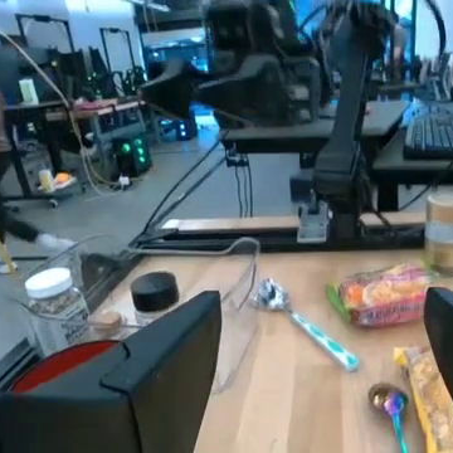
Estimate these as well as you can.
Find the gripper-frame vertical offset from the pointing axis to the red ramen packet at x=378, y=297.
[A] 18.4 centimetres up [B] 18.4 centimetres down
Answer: [B] 18.4 centimetres down
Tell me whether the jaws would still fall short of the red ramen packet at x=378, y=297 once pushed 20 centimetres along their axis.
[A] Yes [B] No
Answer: [A] Yes
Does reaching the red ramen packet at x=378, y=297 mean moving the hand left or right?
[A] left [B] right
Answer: [B] right
